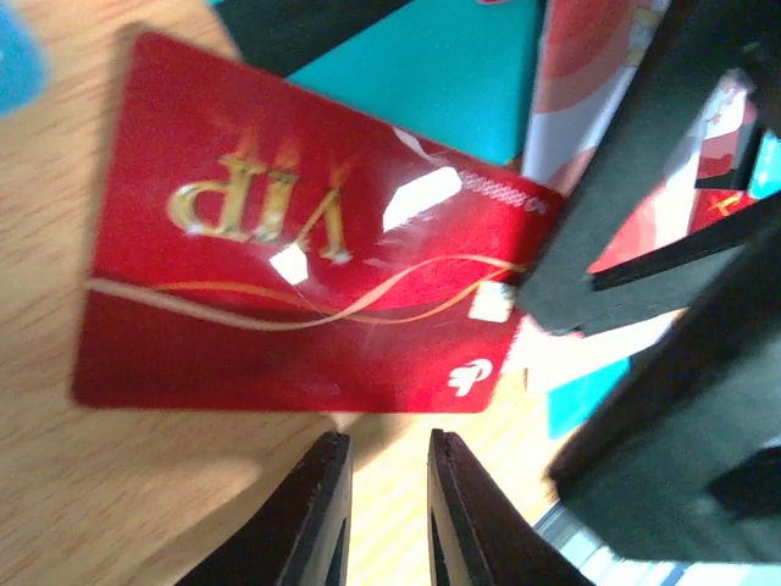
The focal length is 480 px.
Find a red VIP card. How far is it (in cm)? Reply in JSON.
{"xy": [302, 256], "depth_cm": 7.8}
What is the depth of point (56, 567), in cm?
7.3
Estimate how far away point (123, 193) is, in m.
0.063
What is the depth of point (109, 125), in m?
0.061
